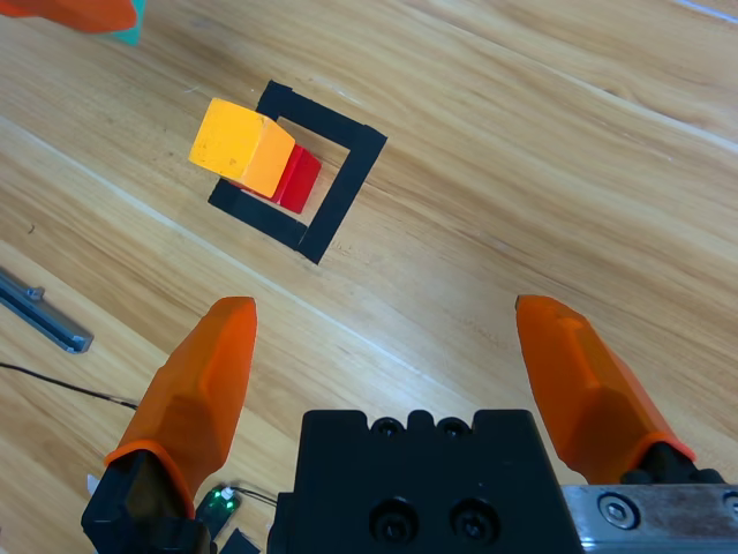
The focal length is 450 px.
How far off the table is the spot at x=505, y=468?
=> 233 mm
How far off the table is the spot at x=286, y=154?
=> 46 mm
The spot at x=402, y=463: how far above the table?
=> 235 mm
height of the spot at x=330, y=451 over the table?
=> 236 mm
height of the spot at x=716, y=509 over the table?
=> 226 mm
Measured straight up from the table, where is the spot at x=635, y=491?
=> 227 mm
